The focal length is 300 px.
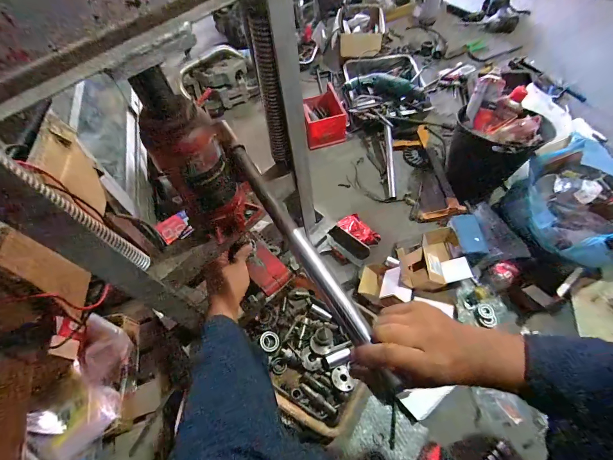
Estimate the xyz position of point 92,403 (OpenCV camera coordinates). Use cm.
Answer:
(-37.0, 29.9, 51.2)

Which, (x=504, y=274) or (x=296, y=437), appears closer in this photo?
(x=296, y=437)

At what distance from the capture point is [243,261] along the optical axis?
0.52 m

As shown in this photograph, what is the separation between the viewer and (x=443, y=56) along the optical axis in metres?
1.30

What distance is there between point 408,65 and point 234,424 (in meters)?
1.33

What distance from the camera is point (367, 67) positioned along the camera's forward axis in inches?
47.21

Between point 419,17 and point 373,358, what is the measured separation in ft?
5.79

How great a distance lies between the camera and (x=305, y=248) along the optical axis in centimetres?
33.0

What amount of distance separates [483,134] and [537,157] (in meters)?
0.14

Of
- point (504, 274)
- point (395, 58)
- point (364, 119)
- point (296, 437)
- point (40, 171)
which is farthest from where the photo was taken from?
point (395, 58)

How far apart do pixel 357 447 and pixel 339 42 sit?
1.44 meters

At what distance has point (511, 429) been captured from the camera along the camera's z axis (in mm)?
616

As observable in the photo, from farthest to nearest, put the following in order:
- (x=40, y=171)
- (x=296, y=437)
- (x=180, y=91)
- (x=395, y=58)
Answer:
(x=395, y=58) > (x=296, y=437) > (x=40, y=171) > (x=180, y=91)

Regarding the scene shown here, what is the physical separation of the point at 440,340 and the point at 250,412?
1.660 feet

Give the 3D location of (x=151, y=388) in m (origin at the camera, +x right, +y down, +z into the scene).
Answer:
(-0.323, 0.331, 0.619)

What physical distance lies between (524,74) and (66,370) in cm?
167.0

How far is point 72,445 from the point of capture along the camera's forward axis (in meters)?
0.49

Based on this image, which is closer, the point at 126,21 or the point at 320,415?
the point at 126,21

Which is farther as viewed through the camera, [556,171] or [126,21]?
[556,171]

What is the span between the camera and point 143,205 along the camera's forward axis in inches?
33.82

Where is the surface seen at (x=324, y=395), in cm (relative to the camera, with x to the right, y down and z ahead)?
(4.0, 36.4, 65.3)

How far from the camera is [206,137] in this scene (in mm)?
319

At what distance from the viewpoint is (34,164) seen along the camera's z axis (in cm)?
35.5
